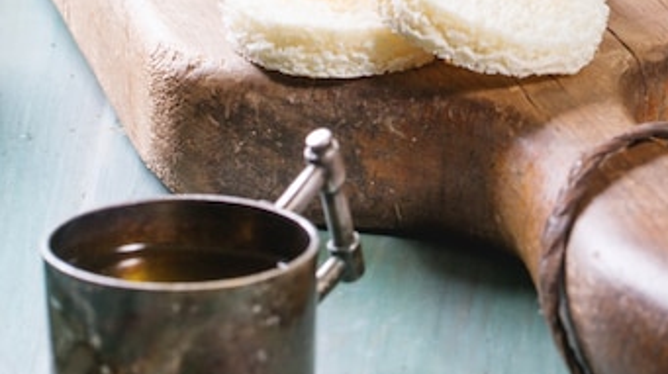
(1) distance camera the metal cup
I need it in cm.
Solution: Looks like 45.8 centimeters.
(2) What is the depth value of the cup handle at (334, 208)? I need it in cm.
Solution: It's about 48.9 centimeters away.
